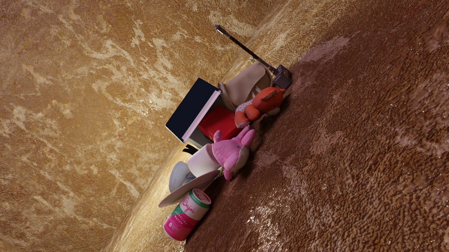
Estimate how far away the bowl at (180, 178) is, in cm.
141.1
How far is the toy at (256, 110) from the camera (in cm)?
103.7
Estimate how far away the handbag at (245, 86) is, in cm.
123.5
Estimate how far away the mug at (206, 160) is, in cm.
111.8
